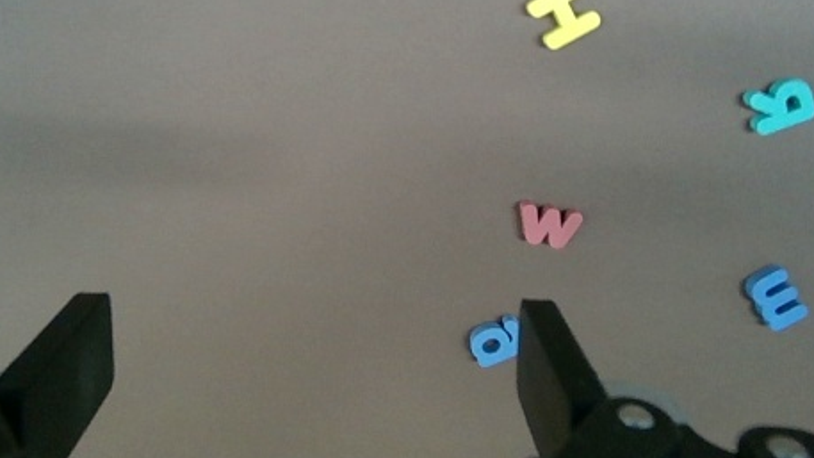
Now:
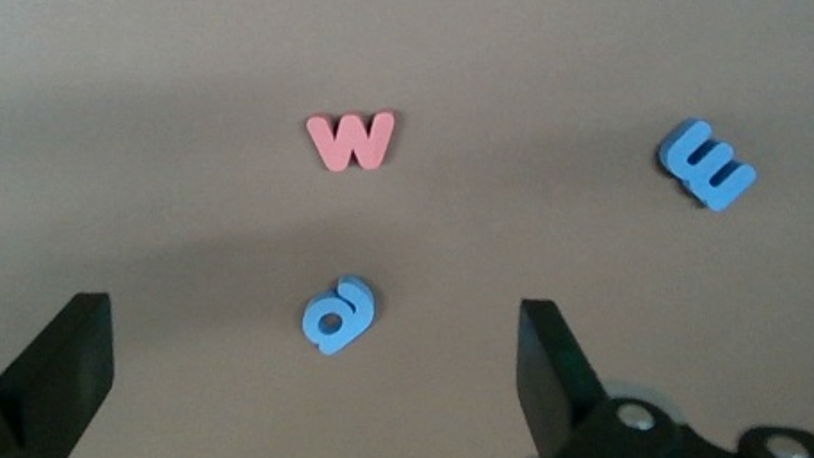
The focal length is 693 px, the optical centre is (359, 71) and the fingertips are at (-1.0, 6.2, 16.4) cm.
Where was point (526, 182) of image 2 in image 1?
[652, 281]
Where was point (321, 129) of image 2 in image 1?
[530, 212]
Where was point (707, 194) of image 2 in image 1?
[770, 318]
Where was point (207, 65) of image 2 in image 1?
[465, 148]
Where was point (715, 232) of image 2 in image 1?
[766, 344]
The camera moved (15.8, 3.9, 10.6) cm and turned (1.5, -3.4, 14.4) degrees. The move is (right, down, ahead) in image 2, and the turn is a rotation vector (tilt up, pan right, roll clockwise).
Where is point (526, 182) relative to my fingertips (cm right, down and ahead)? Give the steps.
Same point in image 1: (652, 281)
Lens distortion: small
Without the rotation = (652, 281) rotated by (-1.5, 3.4, -14.4) degrees = (751, 219)
Disparity in x = 751 - 526 = 225 px
Pixels from centre = 751 - 359 = 392 px
Depth = (focal length * move right - pixels from centre * move ahead) / disparity = (693 * 15.8 - 392 * 10.6) / 225 = (10949.4 - 4155.2) / 225 = 6794.2 / 225 = 30.2 cm
Right of the camera = (x - centre x) * depth / focal length = (526 - 359) * 30.2 / 693 = 7.3 cm
Down from the camera = (y - centre y) * depth / focal length = (182 - 71) * 30.2 / 693 = 4.8 cm
From the fingertips = (right, down, depth) - fingertips = (7.3, 4.8, 30.2) - (-1.0, 6.2, 16.4) = (8.3, -1.4, 13.8) cm
Between the fingers? no
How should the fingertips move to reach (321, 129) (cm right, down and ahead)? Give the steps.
Same point in image 1: (530, 212)
Lens distortion: small
Without the rotation = (530, 212) rotated by (-1.5, 3.4, -14.4) degrees = (608, 180)
Disparity in x = 608 - 321 = 287 px
Pixels from centre = 608 - 359 = 249 px
Depth = (focal length * move right - pixels from centre * move ahead) / disparity = (693 * 15.8 - 249 * 10.6) / 287 = (10949.4 - 2639.4) / 287 = 8310 / 287 = 29.0 cm
Right of the camera = (x - centre x) * depth / focal length = (321 - 359) * 29.0 / 693 = -1.6 cm
Down from the camera = (y - centre y) * depth / focal length = (129 - 71) * 29.0 / 693 = 2.4 cm
From the fingertips = (right, down, depth) - fingertips = (-1.6, 2.4, 29.0) - (-1.0, 6.2, 16.4) = (-0.6, -3.8, 12.6) cm
Between the fingers? no
